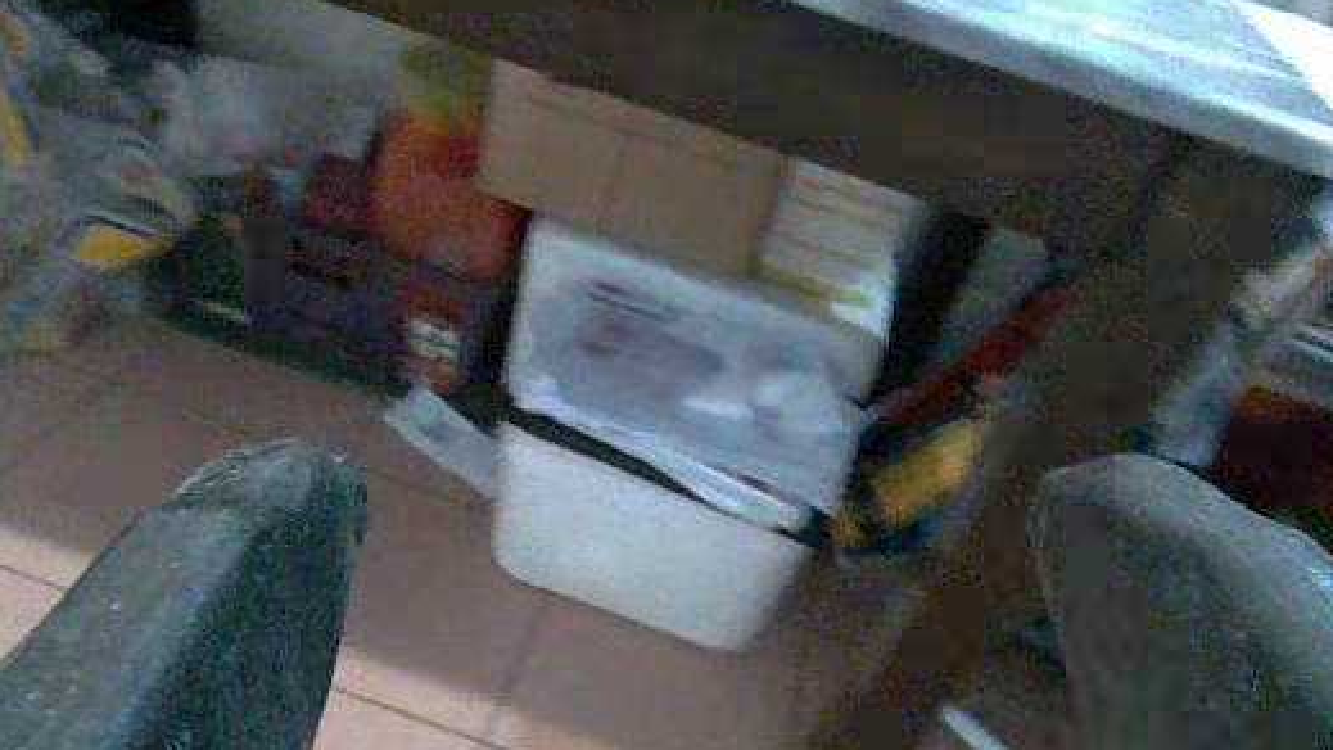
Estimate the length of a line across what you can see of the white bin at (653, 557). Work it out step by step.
True size ~ 28.8 cm
Edge pixels: (499, 497), (777, 605)
Size in pixels = sqrt((777 - 499)**2 + (605 - 497)**2) = 298 px
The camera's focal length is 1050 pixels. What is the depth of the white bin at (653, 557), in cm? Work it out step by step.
Depth = focal length * true size / size in pixels = 1050 * 28.8 / 298 = 101.5 cm
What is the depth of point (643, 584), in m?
1.04
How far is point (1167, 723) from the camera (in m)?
0.08
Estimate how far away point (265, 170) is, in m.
1.19
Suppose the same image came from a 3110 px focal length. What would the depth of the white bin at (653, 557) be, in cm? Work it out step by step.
Depth = focal length * true size / size in pixels = 3110 * 28.8 / 298 = 300.6 cm
